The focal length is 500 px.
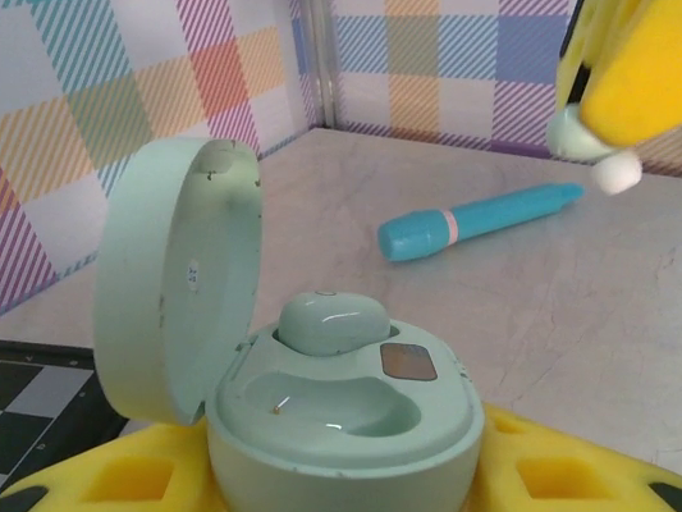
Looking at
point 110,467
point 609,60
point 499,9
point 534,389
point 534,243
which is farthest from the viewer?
point 499,9

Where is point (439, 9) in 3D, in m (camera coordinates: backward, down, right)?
(-0.707, -0.353, 0.141)

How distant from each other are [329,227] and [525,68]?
37.0 cm

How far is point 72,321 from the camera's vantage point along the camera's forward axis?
0.469 metres

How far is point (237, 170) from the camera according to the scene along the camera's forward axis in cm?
8.7

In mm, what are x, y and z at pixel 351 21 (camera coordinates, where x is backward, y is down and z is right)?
(-791, -375, 17)

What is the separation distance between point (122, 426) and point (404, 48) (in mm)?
654

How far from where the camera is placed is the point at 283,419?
62 millimetres

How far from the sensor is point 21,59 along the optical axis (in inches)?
19.00

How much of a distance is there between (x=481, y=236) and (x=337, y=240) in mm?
151

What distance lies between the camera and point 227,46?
690 millimetres

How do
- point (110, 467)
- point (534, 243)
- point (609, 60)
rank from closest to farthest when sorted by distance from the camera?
point (110, 467)
point (609, 60)
point (534, 243)

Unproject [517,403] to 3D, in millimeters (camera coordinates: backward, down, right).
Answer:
(-341, 100, 120)

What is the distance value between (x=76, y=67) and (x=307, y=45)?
0.397 m

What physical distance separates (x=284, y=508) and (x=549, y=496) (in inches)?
1.44

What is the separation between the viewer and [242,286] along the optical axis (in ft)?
0.306

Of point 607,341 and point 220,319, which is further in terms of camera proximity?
point 607,341

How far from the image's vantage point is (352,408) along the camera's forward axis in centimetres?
7.0

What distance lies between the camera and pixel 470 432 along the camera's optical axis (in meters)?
0.063

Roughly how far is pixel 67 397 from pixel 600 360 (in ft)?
1.224

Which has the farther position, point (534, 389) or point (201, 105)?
point (201, 105)

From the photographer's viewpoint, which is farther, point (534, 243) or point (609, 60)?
point (534, 243)

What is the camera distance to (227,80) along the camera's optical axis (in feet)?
2.305
